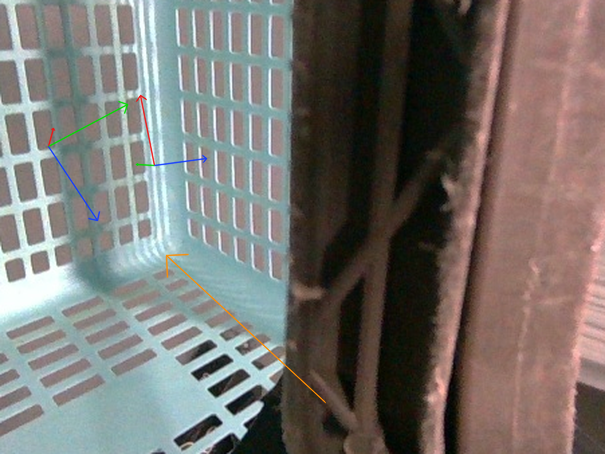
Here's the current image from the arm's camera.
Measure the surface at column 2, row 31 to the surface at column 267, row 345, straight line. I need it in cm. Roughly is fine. roughly 21 cm
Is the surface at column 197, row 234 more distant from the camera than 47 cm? no
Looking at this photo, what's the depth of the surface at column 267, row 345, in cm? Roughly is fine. roughly 31 cm
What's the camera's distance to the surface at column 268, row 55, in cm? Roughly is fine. roughly 27 cm
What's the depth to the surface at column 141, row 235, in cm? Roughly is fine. roughly 36 cm
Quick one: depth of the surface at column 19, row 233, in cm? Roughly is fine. roughly 31 cm
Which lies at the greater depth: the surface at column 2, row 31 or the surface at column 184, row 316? the surface at column 184, row 316
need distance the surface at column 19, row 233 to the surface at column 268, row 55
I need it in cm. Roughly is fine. roughly 17 cm
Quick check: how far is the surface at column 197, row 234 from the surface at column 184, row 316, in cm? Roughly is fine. roughly 6 cm
